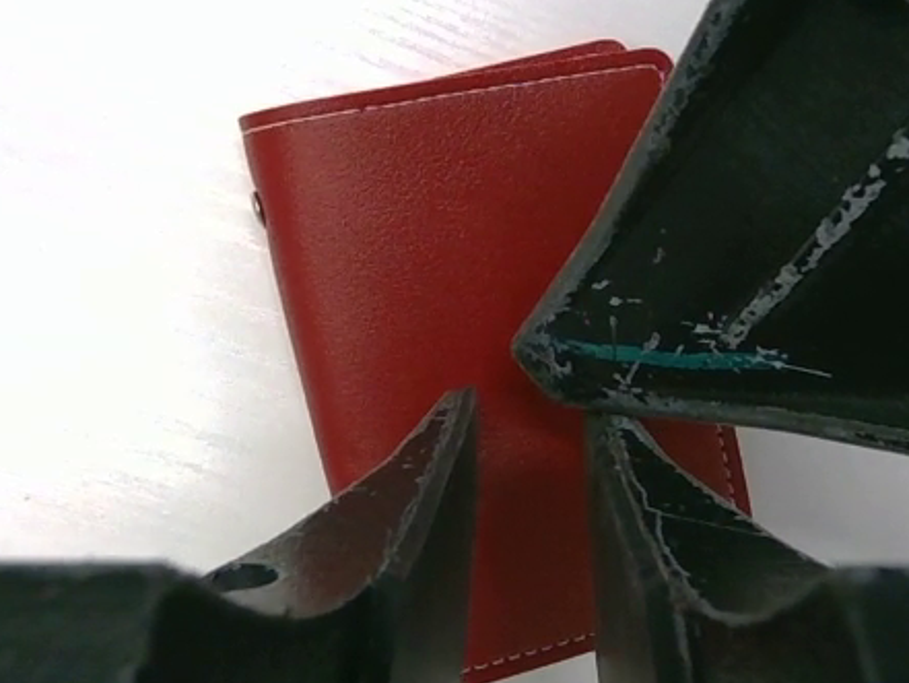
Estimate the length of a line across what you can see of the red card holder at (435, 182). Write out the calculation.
True span ≈ 10.2 cm
Opposite edges: (451, 76), (570, 654)
Span in the image = √((570 − 451)² + (654 − 76)²) = 590 px
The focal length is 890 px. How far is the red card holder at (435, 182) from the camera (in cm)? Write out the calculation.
Distance = focal length × true span / span in the image = 890 × 10.2 / 590 = 15.4 cm
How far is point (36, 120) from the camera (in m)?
0.150
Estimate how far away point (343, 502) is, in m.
0.096
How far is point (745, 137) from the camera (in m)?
0.102
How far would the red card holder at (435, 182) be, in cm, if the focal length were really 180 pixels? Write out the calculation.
Distance = focal length × true span / span in the image = 180 × 10.2 / 590 = 3.1 cm
